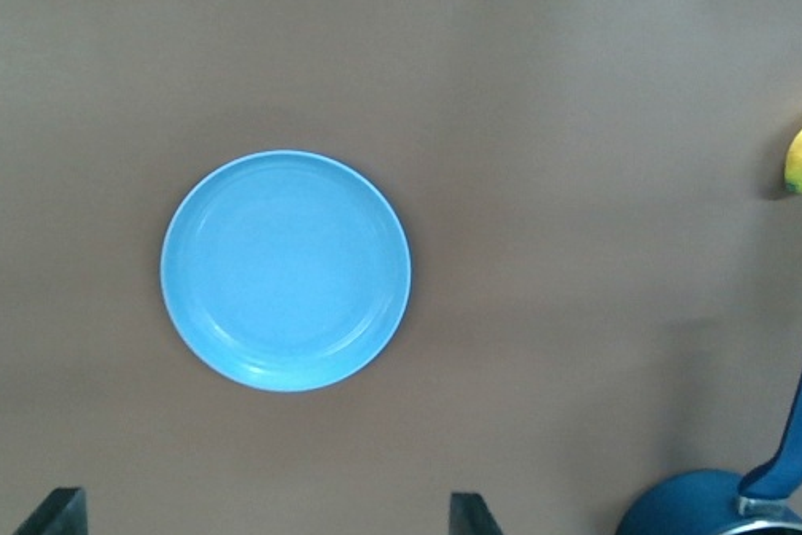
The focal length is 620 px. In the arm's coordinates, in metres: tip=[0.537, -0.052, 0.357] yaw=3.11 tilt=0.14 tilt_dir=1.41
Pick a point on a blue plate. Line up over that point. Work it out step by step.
Blue plate: at (287, 249)
Spot straight below the gripper: (303, 250)
Gap right in the image ≈ -0.013 m
Gap up in the image ≈ 0.001 m
Image right, in the arm's axes = (cos(yaw), sin(yaw)) = (cos(3.11), sin(3.11)) = (-1.000, 0.032)
Image up, in the arm's axes = (-sin(yaw), cos(yaw)) = (-0.032, -1.000)
Move = gap right * image right + gap up * image up = -0.013 * (-1.000, 0.032) + 0.001 * (-0.032, -1.000) = (0.013, -0.001) m
New position = tip + move = (0.537, -0.052) + (0.013, -0.001) = (0.550, -0.053) m
Length of the move = sqrt(0.013^2 + (-0.001)^2) = 0.013 m
Already lined up (within 0.02 m)? 0.013 < 0.02, so yes
